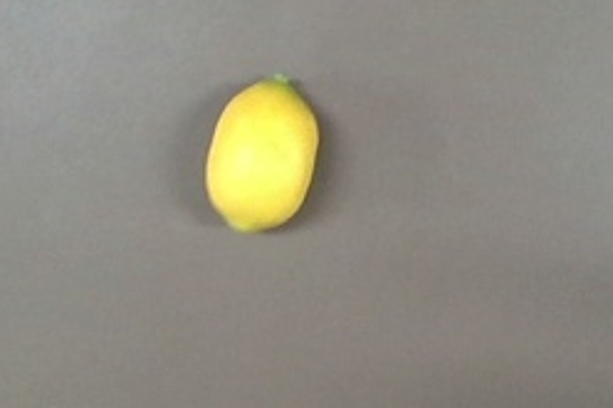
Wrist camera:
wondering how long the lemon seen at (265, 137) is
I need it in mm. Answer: 90 millimeters
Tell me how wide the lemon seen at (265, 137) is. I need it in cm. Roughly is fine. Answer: 6 centimeters
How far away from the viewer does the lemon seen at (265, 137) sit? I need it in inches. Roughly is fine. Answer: 21 inches
